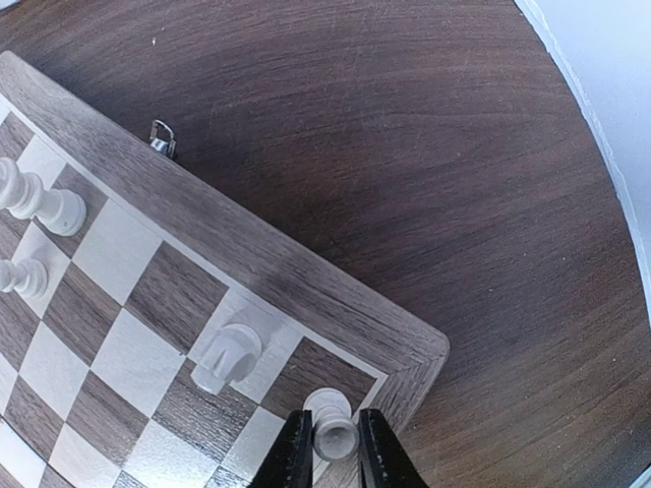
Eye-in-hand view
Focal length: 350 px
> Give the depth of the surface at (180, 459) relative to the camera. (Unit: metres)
I'd say 0.102 metres.
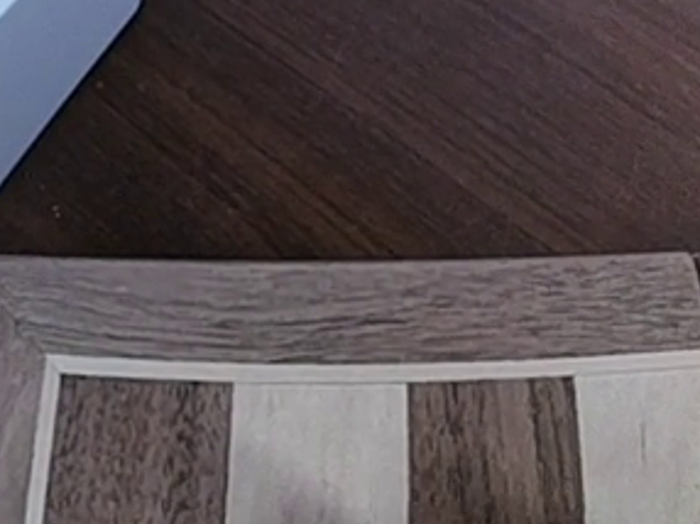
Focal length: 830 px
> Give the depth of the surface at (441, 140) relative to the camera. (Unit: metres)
I'd say 0.191 metres.
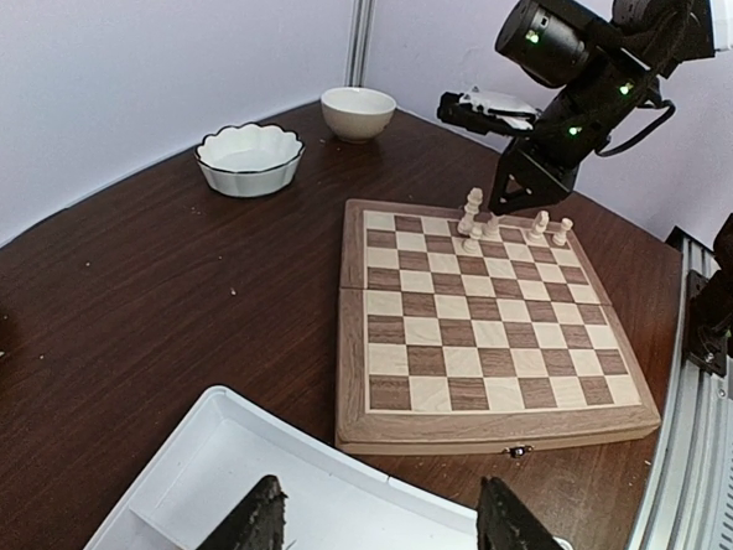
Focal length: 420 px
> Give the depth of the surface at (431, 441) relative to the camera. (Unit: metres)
I'd say 0.275 metres.
